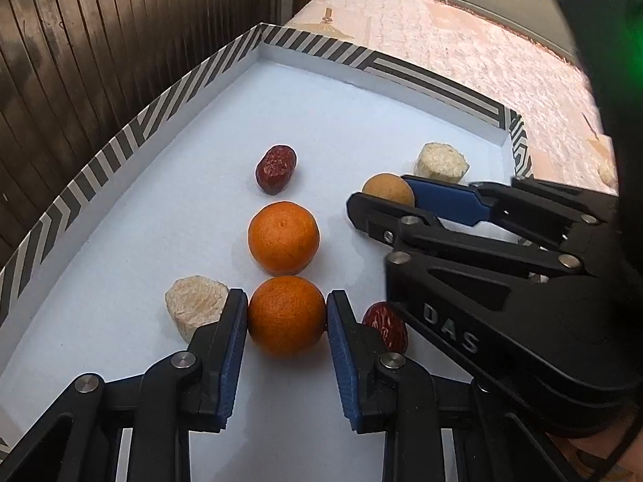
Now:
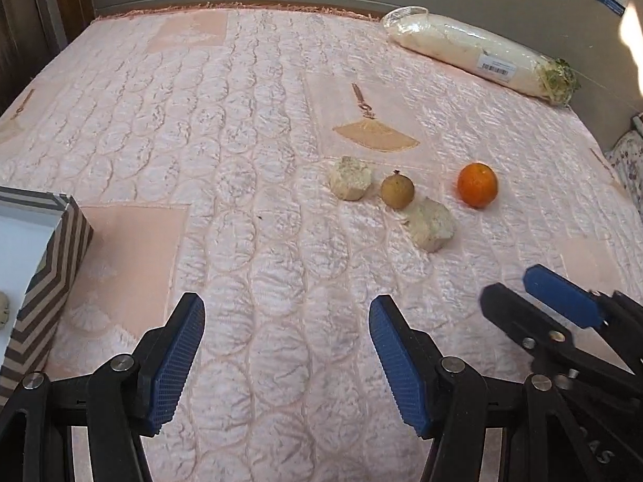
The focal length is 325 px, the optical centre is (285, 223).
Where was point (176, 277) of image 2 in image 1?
hidden
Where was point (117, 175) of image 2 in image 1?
hidden
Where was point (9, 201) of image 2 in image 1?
[435, 90]
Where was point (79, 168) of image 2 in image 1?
hidden
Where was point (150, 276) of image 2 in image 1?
hidden
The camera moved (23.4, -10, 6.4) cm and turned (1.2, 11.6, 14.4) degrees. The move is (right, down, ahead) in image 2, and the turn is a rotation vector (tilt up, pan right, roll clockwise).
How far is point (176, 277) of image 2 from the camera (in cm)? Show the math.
In image 1: hidden, so can't triangulate
Estimated depth ≈ 17.3 cm
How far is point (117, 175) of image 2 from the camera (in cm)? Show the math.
In image 1: hidden, so can't triangulate
Estimated depth ≈ 21.6 cm
